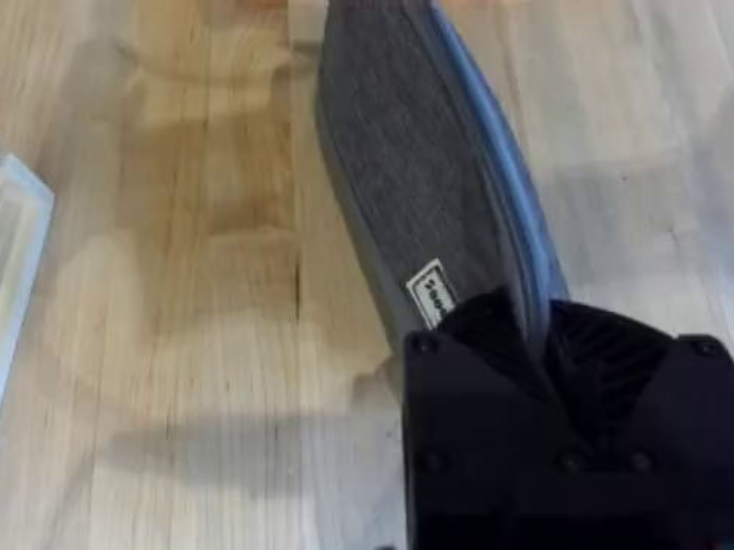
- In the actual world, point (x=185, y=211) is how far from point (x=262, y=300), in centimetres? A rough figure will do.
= 6
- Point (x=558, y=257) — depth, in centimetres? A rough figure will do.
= 30
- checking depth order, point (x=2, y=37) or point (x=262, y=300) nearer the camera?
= point (x=262, y=300)
